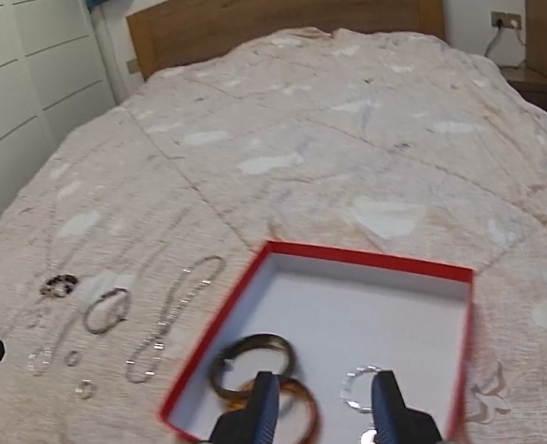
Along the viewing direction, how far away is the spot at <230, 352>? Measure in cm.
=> 31.2cm.
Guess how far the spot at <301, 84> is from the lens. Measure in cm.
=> I'd estimate 107.1cm.
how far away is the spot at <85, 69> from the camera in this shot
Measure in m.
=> Its depth is about 1.762m.
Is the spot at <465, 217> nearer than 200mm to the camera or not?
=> No
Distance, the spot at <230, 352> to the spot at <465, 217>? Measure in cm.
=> Just about 29.9cm.
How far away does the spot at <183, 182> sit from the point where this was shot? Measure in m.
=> 0.654m or so.
